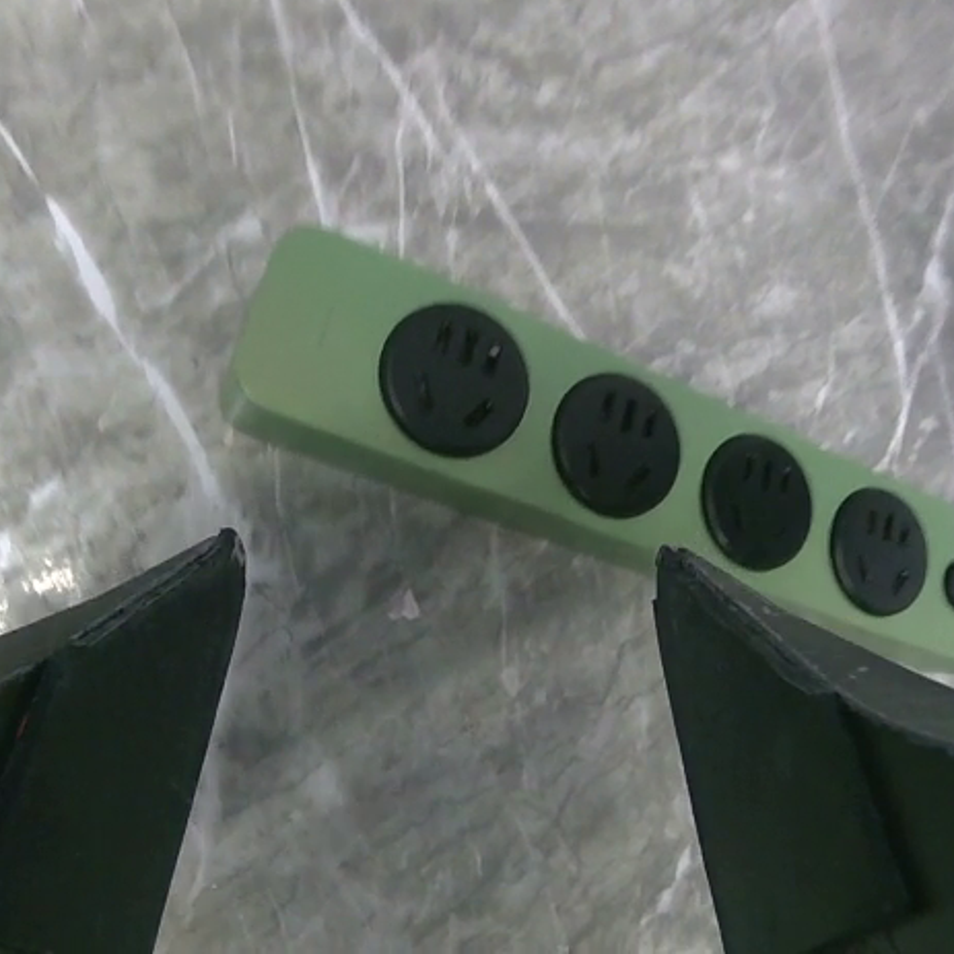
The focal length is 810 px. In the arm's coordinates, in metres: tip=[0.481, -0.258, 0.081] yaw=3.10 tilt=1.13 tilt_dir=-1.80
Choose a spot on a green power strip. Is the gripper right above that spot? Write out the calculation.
Green power strip: pixel (305, 382)
Spot straight below the gripper: (368, 580)
Offset right in the image ≈ -0.024 m
Offset up in the image ≈ 0.040 m
Image right, in the arm's axes = (cos(yaw), sin(yaw)) = (cos(3.10), sin(3.10)) = (-0.999, 0.042)
Image up, in the arm's axes = (-sin(yaw), cos(yaw)) = (-0.042, -0.999)
Move = offset right · image right + offset up · image up = -0.024 · (-0.999, 0.042) + 0.040 · (-0.042, -0.999) = (0.022, -0.041) m
Target = tip + move = (0.481, -0.258) + (0.022, -0.041) = (0.503, -0.299) m
Distance to move = √(0.022² + (-0.041)²) = 0.047 m
Lined up (within 0.02 m)? 0.047 ≥ 0.02, so no
